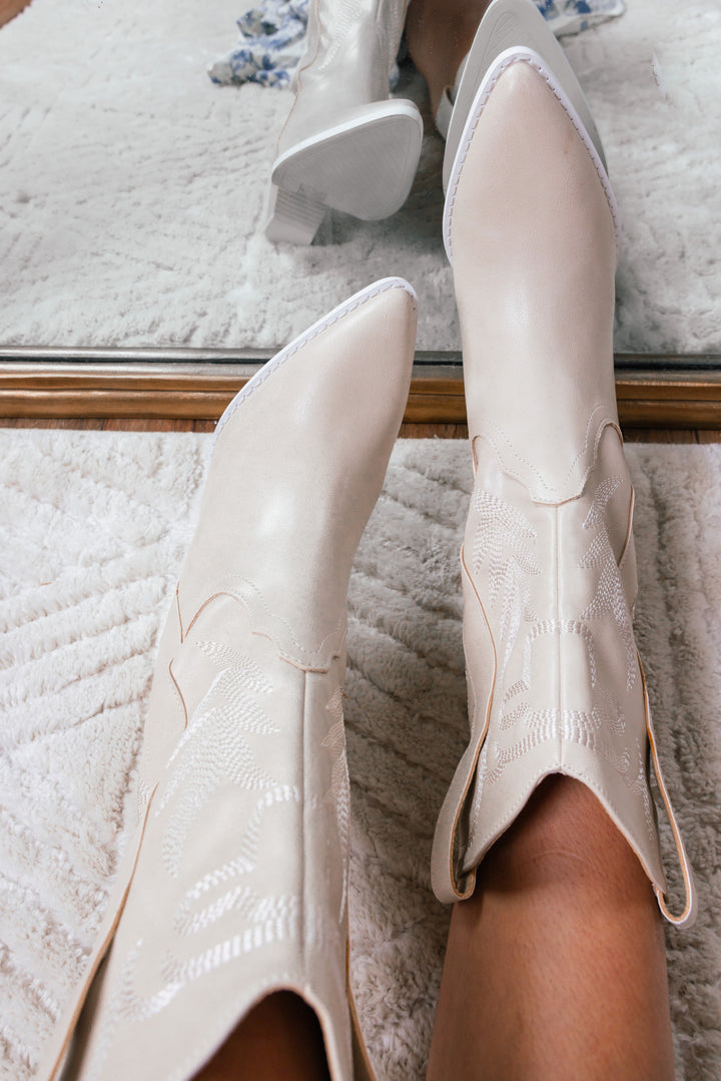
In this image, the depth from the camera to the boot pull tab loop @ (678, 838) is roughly 29 cm.
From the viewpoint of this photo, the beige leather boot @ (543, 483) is 34 cm away.
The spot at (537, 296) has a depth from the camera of 37 cm.
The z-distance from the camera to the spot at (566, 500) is 34 cm.
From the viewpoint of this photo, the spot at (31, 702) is 41 cm away.
